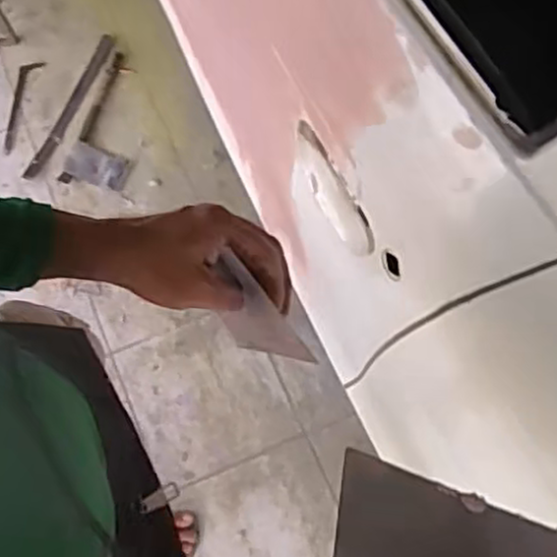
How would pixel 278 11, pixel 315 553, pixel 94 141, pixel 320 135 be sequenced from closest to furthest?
pixel 320 135
pixel 278 11
pixel 315 553
pixel 94 141

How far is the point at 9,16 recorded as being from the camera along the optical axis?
1881mm

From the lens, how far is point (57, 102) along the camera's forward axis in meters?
1.840

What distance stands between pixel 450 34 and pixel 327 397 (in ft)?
3.423

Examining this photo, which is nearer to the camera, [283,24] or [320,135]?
[320,135]

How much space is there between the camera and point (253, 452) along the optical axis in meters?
1.515

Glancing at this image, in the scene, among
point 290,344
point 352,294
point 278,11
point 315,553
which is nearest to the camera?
point 290,344

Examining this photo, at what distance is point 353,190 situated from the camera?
75.9 cm

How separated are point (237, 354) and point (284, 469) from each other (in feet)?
0.829

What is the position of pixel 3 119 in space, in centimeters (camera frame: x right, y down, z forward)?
(-69.5, -40.2, 177.2)

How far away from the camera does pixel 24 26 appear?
6.153 feet

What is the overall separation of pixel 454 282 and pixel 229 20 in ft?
2.663

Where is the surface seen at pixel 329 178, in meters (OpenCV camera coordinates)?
(0.055, -0.111, 0.814)

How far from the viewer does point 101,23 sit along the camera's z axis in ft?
6.179

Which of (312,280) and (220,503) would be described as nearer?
(312,280)

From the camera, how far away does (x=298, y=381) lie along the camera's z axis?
5.100 feet

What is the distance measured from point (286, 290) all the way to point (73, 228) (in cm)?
15.9

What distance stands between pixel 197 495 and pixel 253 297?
3.448 feet

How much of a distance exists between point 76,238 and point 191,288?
86 mm

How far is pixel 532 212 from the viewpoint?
649mm

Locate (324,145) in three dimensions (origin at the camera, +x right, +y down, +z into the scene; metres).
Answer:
(0.049, -0.146, 0.800)

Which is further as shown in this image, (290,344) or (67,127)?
(67,127)

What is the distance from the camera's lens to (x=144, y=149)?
1.773m
